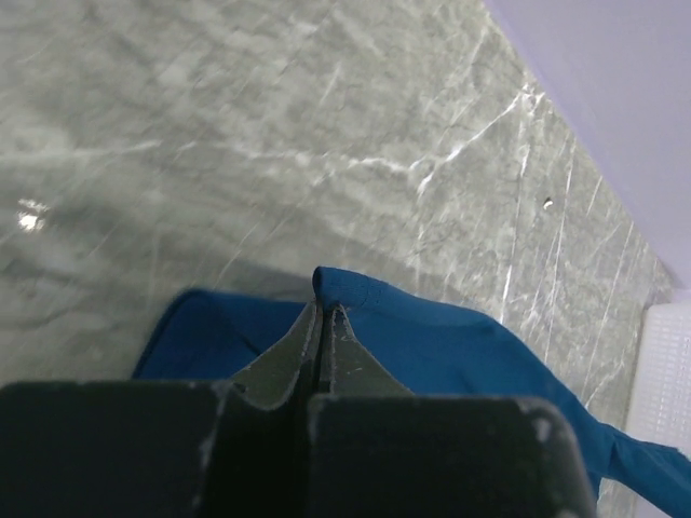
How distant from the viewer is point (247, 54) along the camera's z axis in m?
0.20

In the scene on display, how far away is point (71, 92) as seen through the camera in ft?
0.50

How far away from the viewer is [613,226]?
547mm

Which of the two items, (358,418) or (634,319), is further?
(634,319)

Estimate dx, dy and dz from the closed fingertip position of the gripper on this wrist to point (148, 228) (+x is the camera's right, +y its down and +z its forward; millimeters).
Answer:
(-74, -31, 23)

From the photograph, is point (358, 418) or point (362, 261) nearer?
point (358, 418)

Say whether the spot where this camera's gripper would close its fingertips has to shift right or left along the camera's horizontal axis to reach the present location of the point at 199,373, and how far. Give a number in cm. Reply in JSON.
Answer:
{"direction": "left", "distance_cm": 6.0}

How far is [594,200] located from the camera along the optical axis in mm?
494

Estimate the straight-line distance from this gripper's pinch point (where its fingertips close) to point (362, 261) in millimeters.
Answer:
107

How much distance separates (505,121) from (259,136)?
0.24m

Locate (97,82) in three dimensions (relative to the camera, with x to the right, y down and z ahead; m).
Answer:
(-0.092, -0.067, 0.156)

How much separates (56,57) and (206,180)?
0.07m

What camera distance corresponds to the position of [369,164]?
0.824ft

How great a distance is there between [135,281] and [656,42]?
38.6 centimetres

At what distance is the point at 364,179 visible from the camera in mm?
249

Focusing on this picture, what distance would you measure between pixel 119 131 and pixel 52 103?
0.074 feet

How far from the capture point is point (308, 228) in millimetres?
225

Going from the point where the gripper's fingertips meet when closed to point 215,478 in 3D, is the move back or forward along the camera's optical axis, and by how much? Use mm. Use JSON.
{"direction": "back", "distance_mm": 112}

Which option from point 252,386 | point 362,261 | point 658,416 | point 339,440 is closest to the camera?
point 339,440

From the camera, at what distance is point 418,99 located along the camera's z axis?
275 millimetres

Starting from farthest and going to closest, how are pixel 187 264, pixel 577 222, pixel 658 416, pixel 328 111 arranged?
pixel 658 416 → pixel 577 222 → pixel 328 111 → pixel 187 264

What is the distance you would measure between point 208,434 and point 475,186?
1.056 ft

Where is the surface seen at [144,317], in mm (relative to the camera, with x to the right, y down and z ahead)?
(-83, 23, 174)

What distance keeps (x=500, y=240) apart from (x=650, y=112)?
0.625ft

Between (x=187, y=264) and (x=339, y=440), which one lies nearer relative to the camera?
(x=339, y=440)

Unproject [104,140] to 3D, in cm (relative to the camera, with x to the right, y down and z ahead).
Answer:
(-9.1, -4.6, 15.9)

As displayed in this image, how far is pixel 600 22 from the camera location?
12.08 inches
